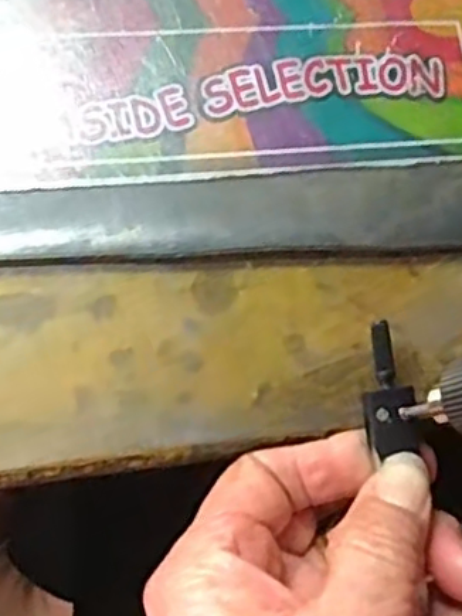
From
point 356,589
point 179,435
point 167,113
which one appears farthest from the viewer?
point 167,113

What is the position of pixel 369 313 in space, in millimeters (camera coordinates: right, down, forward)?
(41, 2, 241)

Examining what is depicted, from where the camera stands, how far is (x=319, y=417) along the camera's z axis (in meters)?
0.234

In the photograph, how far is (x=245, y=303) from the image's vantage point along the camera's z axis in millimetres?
240

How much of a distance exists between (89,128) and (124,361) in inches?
2.92

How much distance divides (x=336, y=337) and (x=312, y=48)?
0.322 ft

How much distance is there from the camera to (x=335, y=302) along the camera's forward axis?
0.241 metres

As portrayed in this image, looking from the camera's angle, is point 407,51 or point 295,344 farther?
point 407,51

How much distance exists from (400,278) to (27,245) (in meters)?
0.111

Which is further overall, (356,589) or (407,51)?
(407,51)

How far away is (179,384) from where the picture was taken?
0.763 ft

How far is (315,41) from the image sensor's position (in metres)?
0.263

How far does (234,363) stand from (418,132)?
95 millimetres

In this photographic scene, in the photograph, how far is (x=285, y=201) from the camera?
0.243 meters

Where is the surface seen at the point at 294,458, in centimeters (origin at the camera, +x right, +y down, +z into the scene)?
(1.8, 4.1, 23.0)

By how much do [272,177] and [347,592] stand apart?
11.8cm

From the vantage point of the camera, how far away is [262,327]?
0.239 m

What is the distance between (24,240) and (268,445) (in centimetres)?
9.1

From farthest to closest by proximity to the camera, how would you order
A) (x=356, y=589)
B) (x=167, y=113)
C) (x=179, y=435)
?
1. (x=167, y=113)
2. (x=179, y=435)
3. (x=356, y=589)

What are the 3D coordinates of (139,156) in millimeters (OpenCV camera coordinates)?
(-28, -47, 246)

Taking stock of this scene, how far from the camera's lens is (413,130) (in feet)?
0.832

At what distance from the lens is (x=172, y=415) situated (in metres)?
0.230

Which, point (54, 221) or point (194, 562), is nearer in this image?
point (194, 562)
